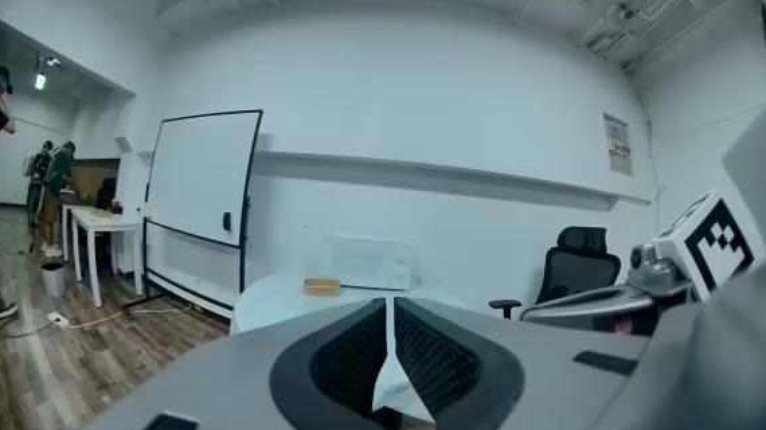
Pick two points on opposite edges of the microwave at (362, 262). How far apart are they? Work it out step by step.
Real size ~ 44.9 cm
Opposite edges: (321, 259), (411, 267)
Size in pixels = sqrt((411 - 321)**2 + (267 - 259)**2) = 90 px
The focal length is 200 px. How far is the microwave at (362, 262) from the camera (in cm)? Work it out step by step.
Depth = focal length * real size / size in pixels = 200 * 44.9 / 90 = 99.8 cm
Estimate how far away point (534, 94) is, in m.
1.267
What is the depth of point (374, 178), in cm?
140.9
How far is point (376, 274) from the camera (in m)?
0.972
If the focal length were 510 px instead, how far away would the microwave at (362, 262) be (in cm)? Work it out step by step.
Depth = focal length * real size / size in pixels = 510 * 44.9 / 90 = 254.4 cm
